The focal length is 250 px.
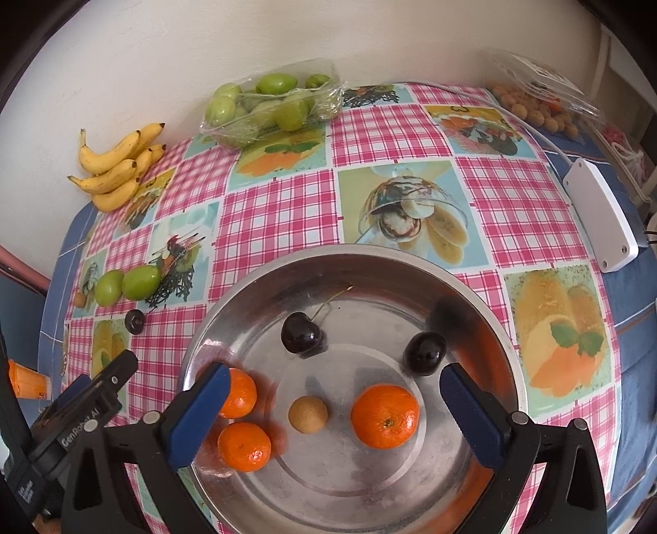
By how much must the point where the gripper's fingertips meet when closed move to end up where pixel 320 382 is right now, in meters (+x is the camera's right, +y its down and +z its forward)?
(-0.010, 0.028, 0.038)

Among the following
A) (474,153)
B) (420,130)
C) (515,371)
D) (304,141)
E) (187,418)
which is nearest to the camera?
(187,418)

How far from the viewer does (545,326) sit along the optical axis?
0.14 meters

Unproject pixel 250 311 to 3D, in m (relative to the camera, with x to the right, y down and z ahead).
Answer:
(-0.061, 0.016, 0.179)

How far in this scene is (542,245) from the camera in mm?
164

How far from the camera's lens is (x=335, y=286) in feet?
0.58

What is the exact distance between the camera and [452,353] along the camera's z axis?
152mm

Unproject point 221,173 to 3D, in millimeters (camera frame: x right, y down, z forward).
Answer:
(-138, -144, 266)

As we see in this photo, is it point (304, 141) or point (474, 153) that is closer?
point (474, 153)

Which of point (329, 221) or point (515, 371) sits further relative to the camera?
point (329, 221)

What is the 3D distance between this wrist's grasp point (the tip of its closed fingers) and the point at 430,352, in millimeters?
57

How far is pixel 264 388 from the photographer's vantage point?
0.567ft

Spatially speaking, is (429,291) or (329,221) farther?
(329,221)

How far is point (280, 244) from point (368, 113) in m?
0.21

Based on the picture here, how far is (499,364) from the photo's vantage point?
12.3cm

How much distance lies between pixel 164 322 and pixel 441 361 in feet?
0.82

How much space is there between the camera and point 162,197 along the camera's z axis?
28.6 centimetres

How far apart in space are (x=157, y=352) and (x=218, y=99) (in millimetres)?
309

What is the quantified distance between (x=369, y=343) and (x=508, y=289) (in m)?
0.12

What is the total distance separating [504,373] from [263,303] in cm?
17.0

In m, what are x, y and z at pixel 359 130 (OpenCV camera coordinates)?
(0.029, -0.182, 0.247)

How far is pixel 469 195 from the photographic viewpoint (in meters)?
0.19

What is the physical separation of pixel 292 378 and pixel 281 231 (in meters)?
0.12

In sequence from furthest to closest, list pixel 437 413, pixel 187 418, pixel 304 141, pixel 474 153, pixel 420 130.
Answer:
pixel 304 141 > pixel 420 130 > pixel 474 153 > pixel 437 413 > pixel 187 418

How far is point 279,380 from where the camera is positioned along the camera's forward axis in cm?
17.3

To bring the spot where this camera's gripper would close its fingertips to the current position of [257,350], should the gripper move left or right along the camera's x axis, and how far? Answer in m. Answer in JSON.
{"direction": "left", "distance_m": 0.059}

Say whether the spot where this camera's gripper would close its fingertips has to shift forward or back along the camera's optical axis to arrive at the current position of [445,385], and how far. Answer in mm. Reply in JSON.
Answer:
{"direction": "back", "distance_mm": 29}
